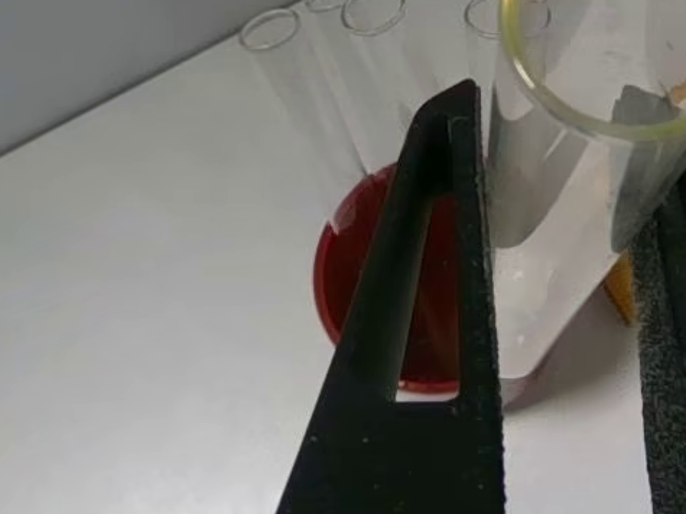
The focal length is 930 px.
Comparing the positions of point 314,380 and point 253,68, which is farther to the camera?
point 253,68

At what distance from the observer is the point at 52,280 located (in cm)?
44.4

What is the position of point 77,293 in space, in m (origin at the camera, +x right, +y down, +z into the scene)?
(-0.116, 0.015, 0.439)

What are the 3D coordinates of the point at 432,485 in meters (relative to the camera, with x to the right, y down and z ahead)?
(0.007, 0.018, 0.077)

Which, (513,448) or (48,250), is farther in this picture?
(48,250)

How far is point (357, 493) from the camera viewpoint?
7.7 cm

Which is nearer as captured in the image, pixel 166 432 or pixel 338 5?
pixel 166 432

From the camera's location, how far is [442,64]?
1.406 feet

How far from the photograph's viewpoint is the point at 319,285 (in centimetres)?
31.4

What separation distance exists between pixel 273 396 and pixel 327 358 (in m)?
0.026

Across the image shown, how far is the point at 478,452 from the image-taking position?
79mm

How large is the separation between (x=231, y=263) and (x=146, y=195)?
0.056m

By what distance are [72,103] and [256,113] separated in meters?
0.088

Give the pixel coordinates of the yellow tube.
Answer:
[585, 111]

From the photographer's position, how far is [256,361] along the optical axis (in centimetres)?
41.0

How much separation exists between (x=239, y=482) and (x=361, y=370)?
32.1 centimetres

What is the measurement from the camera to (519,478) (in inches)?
14.51

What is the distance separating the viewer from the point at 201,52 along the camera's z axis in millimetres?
464
